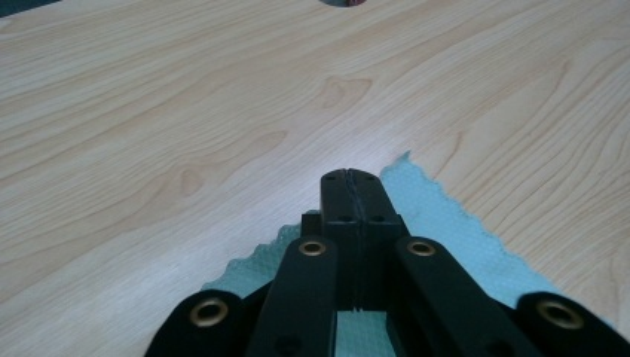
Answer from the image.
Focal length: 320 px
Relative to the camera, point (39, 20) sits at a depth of 21.5 centimetres.
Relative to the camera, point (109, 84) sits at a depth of 19.3 centimetres.
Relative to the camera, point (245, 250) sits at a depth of 15.2 centimetres.
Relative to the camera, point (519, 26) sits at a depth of 24.2 centimetres.
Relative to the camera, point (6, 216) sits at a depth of 15.2 centimetres.
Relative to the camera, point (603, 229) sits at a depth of 16.6 centimetres.
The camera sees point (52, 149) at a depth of 17.0 centimetres.
